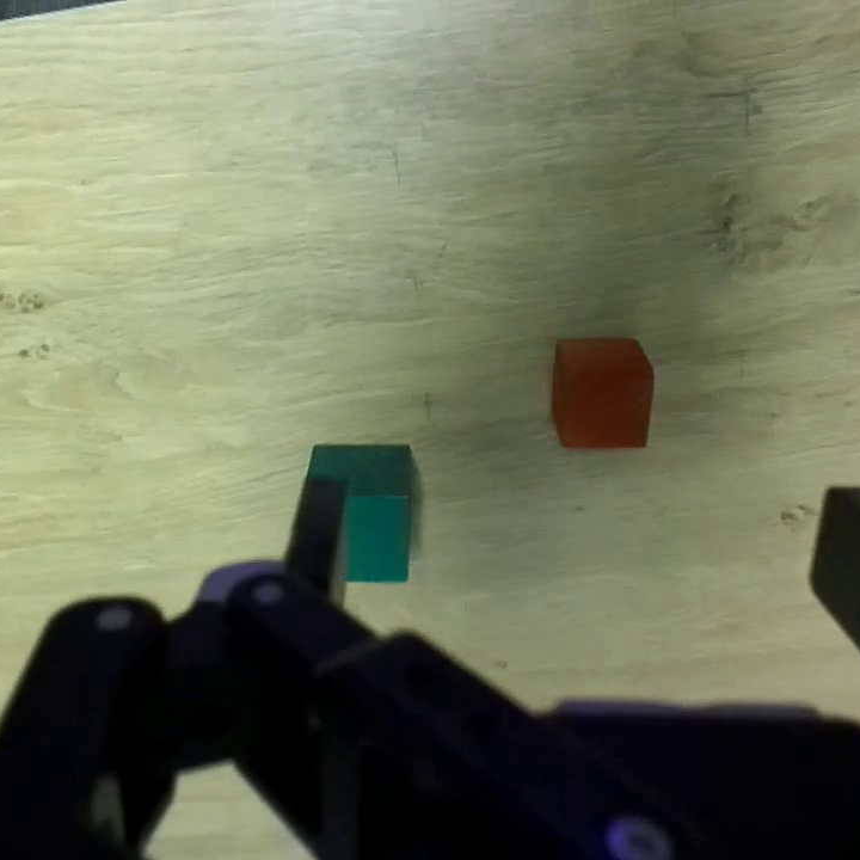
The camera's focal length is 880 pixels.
Give me the depth of the orange block. Roughly is fine. Reply in plain English. It's roughly 401 mm from the lens.
open gripper how much for the orange block? Roughly is fine. Reply in plain English. My estimate is 46 mm.
